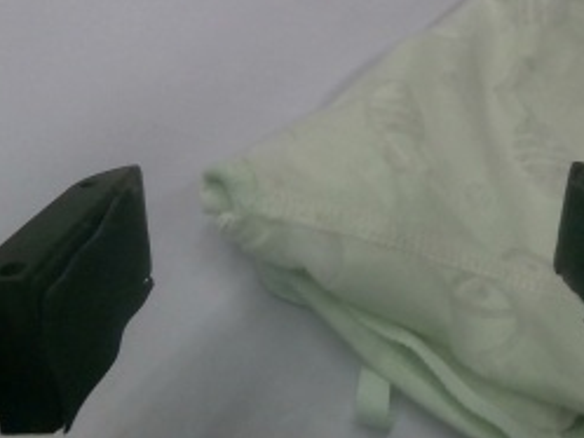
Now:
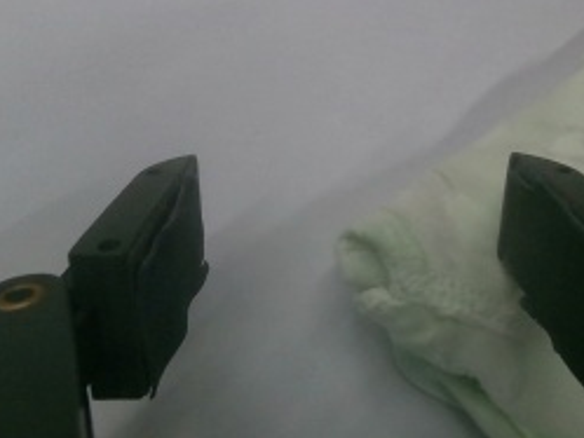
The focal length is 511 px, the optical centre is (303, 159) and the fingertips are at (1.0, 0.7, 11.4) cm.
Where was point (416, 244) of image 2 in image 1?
[250, 172]
